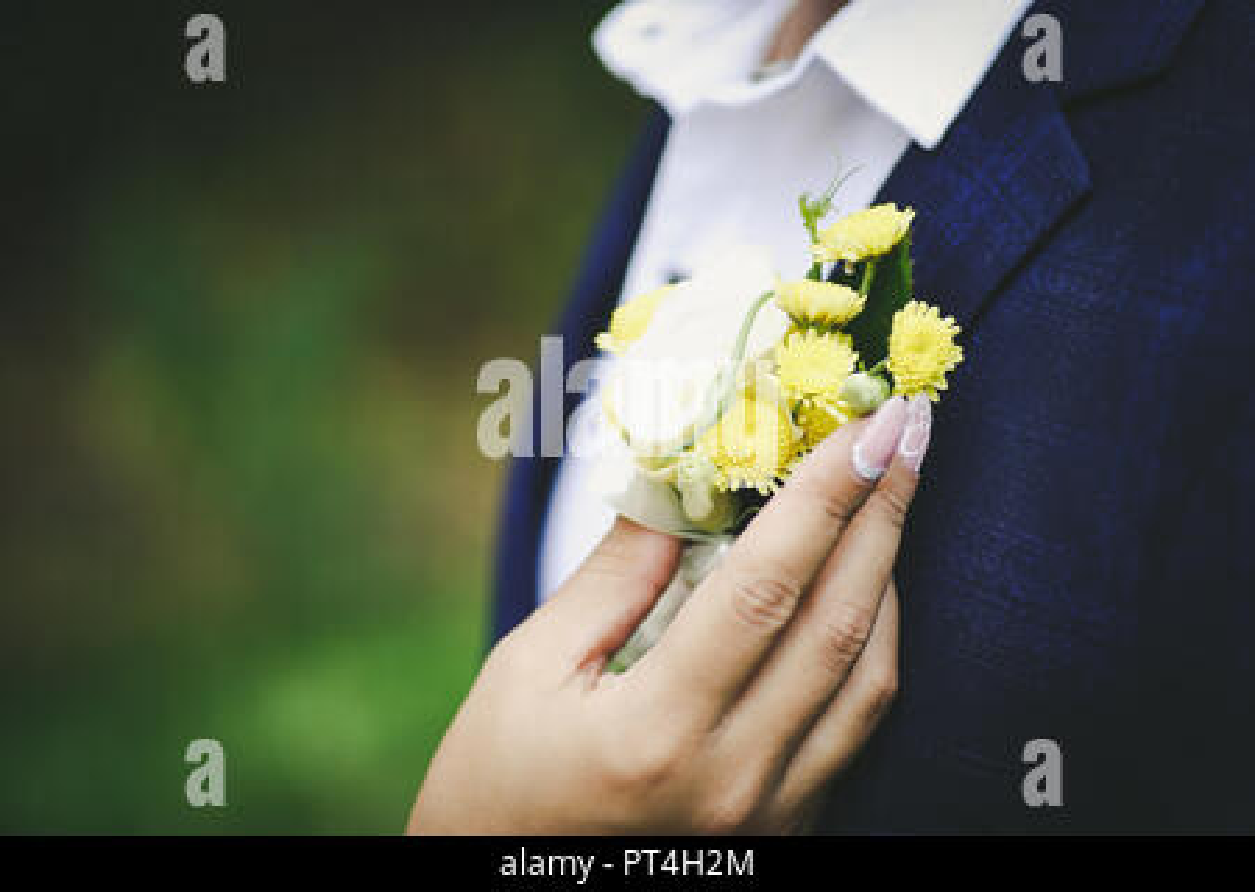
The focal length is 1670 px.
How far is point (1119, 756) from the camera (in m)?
0.29
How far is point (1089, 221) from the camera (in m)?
0.28
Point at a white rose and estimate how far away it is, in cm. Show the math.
Position in the image: (690, 352)
Opposite edges: (626, 439), (765, 252)
Size in pixels = √((765 - 626)² + (439 - 252)²) = 233 px
True size ≈ 3.8 cm
Distance from the camera = focal length × true size / size in pixels = 1670 × 3.8 / 233 = 27.2 cm
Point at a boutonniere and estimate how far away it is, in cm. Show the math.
Position in the image: (757, 380)
Opposite edges: (617, 659), (913, 224)
Size in pixels = √((913 - 617)² + (659 - 224)²) = 526 px
True size ≈ 8.5 cm
Distance from the camera = focal length × true size / size in pixels = 1670 × 8.5 / 526 = 27.0 cm
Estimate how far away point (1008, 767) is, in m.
0.28
